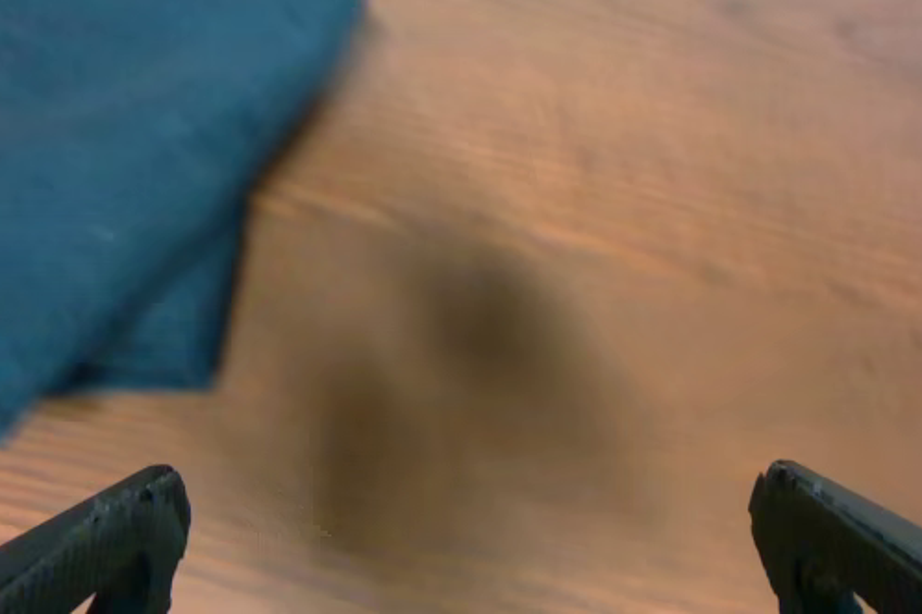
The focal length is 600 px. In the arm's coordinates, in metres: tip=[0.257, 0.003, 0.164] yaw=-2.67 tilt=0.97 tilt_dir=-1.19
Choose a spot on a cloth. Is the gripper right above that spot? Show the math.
Cloth: at (100, 74)
Where the gripper would land: (410, 569)
Gap right in the image ≈ -0.153 m
Gap up in the image ≈ 0.190 m
Image right, in the arm's axes = (cos(yaw), sin(yaw)) = (cos(-2.67), sin(-2.67)) = (-0.891, -0.454)
Image up, in the arm's axes = (-sin(yaw), cos(yaw)) = (0.454, -0.891)
Move = gap right × image right + gap up × image up = -0.153 × (-0.891, -0.454) + 0.190 × (0.454, -0.891) = (0.223, -0.100) m
New position = tip + move = (0.257, 0.003) + (0.223, -0.100) = (0.480, -0.097) m
Length of the move = √(0.223² + (-0.100)²) = 0.244 m
Lined up (within 0.02 m)? 0.244 ≥ 0.02, so no
